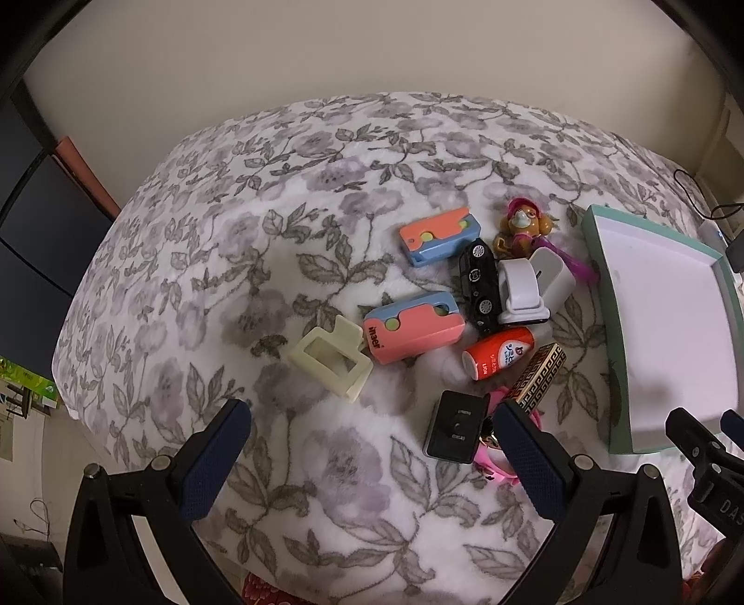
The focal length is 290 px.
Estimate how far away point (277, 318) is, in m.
0.241
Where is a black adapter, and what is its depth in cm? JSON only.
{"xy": [458, 426], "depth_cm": 13.6}
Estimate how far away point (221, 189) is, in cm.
35.4
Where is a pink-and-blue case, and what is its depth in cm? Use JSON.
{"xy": [414, 332], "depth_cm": 19.5}
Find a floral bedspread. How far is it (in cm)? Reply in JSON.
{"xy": [325, 195], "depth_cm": 29.3}
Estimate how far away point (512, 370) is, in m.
0.190
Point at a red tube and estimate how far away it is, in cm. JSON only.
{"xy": [500, 358], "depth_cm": 17.7}
